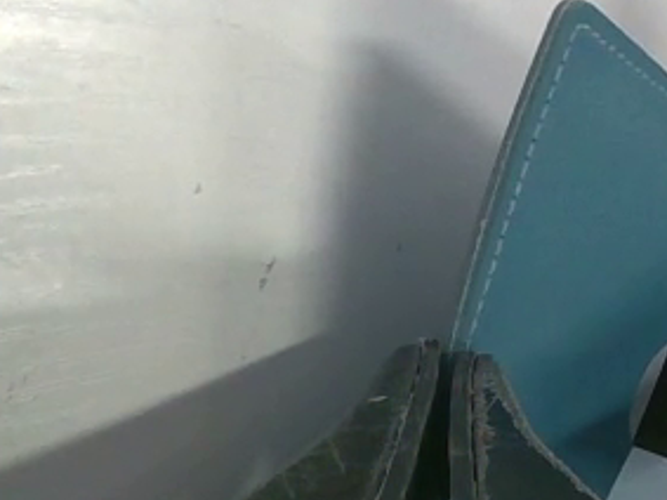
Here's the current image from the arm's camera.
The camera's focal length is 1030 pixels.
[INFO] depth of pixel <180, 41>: 13.6 cm.
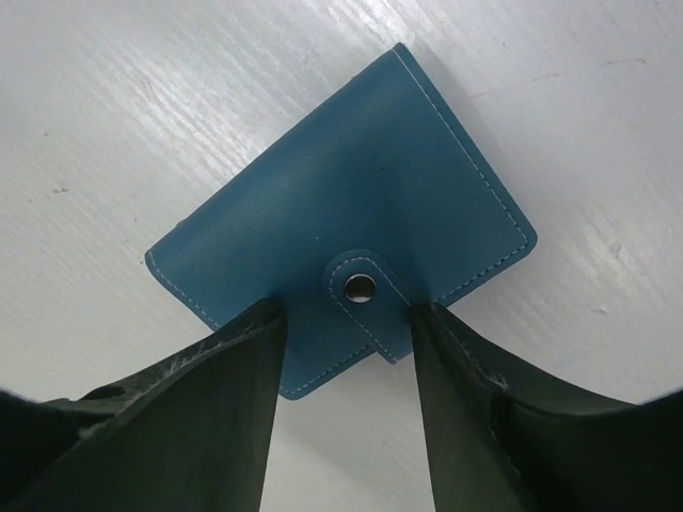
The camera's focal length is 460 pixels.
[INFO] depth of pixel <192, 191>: 15.9 cm.
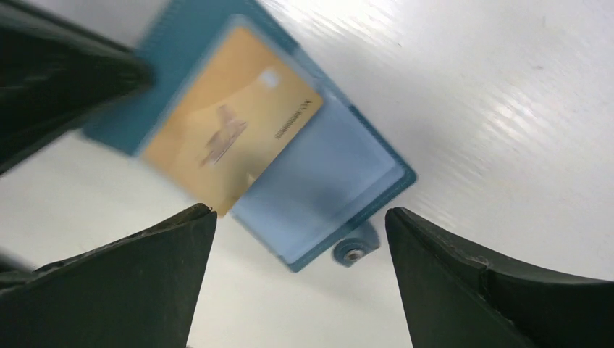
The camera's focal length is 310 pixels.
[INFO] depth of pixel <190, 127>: 16.3 cm.
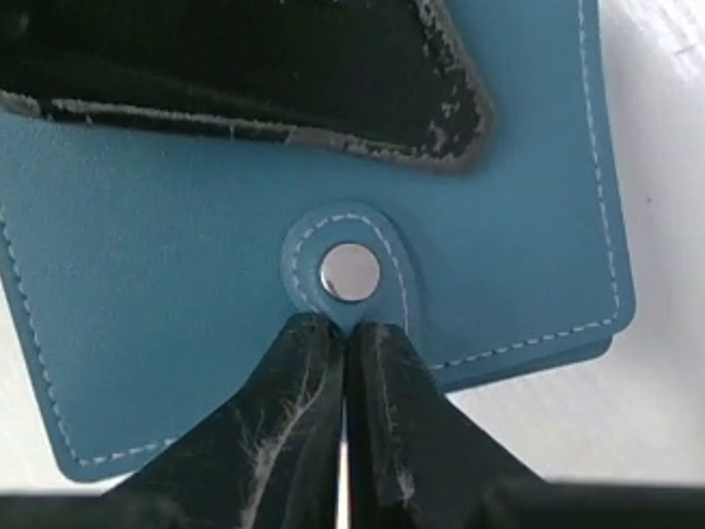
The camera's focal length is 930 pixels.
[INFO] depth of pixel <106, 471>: 15.8 cm.
